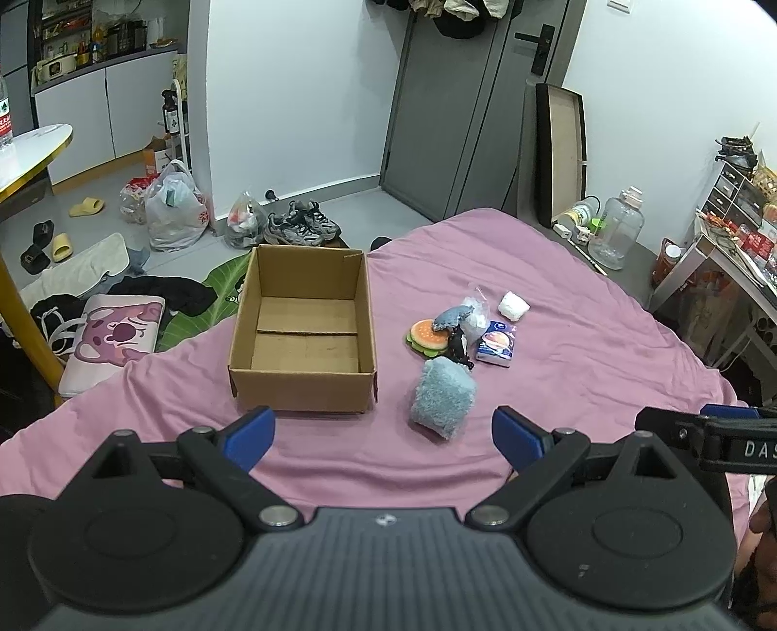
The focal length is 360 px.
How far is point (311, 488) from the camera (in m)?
0.338
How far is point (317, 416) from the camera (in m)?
0.398
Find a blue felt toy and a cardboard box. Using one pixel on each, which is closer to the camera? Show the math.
Blue felt toy: pixel (446, 389), depth ~ 37.1 cm
Cardboard box: pixel (303, 340), depth ~ 46.4 cm
Depths: 37.1 < 46.4
Answer: blue felt toy
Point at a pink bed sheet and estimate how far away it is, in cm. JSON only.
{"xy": [592, 360], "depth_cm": 51.1}
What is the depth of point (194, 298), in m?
1.024
